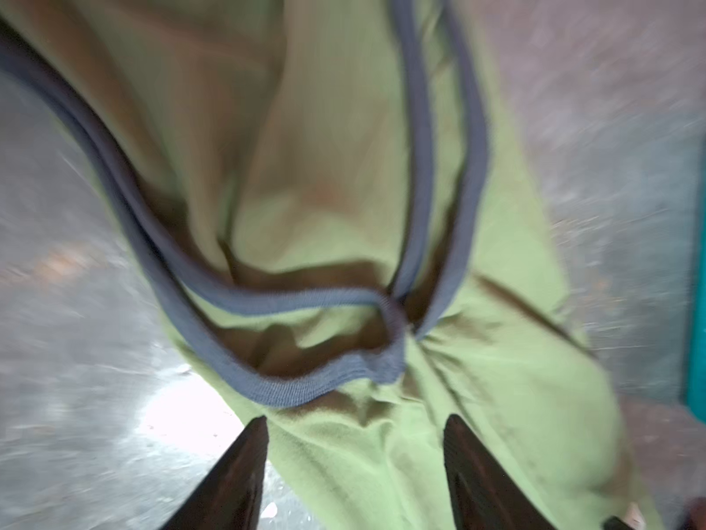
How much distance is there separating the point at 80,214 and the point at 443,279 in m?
0.187

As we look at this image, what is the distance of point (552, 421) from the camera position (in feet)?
0.824

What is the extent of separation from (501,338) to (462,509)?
15.0cm

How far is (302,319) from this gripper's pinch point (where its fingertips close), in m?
0.082

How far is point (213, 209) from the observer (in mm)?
147

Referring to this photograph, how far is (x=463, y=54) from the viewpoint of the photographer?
17.9 centimetres

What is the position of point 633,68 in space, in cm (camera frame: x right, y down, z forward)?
(22.1, -14.4, 22.9)

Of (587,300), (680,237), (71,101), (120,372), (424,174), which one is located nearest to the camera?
(71,101)

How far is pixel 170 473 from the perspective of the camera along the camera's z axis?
161mm

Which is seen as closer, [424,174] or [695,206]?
[424,174]

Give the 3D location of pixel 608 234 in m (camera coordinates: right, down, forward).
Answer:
(0.216, -0.024, 0.248)

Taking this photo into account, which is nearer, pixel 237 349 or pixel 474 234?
pixel 237 349

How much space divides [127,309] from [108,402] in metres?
0.045

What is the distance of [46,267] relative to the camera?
131 mm

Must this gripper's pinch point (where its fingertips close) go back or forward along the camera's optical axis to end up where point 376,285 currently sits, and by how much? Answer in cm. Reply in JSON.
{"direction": "forward", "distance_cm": 8.5}

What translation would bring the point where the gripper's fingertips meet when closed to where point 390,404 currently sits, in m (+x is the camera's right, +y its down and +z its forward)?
(0.024, 0.032, 0.094)

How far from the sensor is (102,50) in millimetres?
126

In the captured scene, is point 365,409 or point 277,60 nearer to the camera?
point 277,60

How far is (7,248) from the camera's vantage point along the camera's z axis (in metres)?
0.126

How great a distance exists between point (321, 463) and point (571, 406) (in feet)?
0.725

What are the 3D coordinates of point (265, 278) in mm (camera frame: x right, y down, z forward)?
(-47, 7, 159)

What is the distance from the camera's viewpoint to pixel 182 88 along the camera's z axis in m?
0.137

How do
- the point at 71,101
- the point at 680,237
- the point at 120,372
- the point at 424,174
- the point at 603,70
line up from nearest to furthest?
the point at 71,101 → the point at 120,372 → the point at 424,174 → the point at 603,70 → the point at 680,237

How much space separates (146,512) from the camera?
0.526ft

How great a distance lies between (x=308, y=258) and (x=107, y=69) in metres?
0.116

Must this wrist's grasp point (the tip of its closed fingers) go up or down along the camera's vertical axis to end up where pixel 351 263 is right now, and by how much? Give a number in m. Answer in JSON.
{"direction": "up", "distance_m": 0.051}

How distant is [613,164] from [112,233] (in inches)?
13.53
